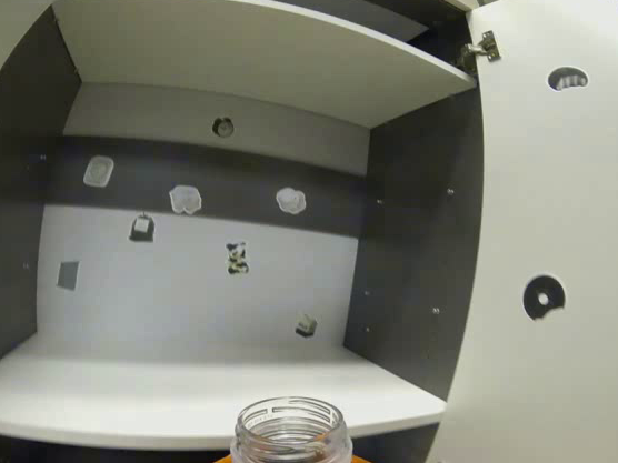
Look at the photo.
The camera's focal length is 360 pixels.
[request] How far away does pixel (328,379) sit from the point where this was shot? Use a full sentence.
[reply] The z-distance from the camera to pixel (328,379) is 38.2 centimeters.
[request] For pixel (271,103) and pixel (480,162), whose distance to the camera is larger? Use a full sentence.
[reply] Of pixel (271,103) and pixel (480,162), the more distant from the viewpoint is pixel (271,103).
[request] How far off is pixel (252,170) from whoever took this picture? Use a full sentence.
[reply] In camera coordinates, pixel (252,170) has a depth of 52.5 centimeters.
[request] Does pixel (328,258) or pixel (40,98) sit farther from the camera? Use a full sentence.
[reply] Comparing how far pixel (328,258) and pixel (40,98) are from the camera, the farther is pixel (328,258).
